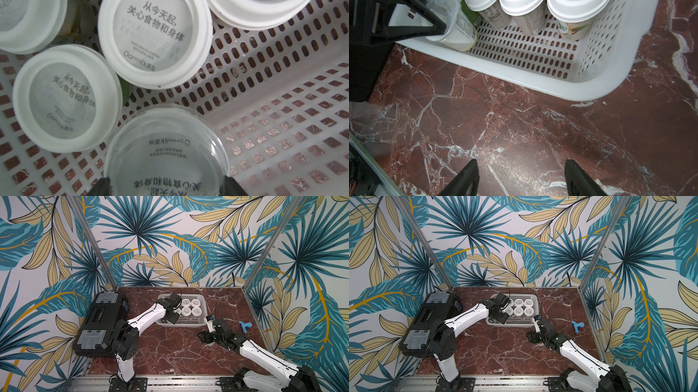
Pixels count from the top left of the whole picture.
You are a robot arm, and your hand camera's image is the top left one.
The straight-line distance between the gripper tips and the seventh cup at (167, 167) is 1.4 centimeters.
